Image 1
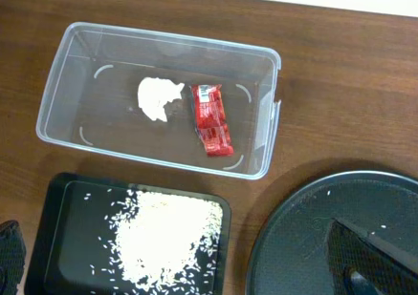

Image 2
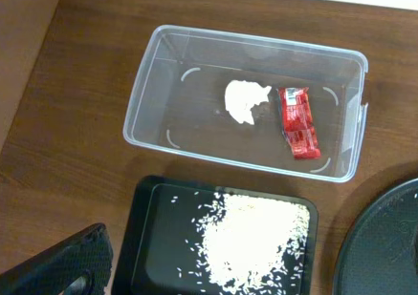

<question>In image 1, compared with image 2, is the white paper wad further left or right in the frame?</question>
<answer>left</answer>
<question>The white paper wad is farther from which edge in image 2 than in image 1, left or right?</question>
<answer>left</answer>
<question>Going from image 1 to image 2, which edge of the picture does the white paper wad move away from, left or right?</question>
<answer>left</answer>
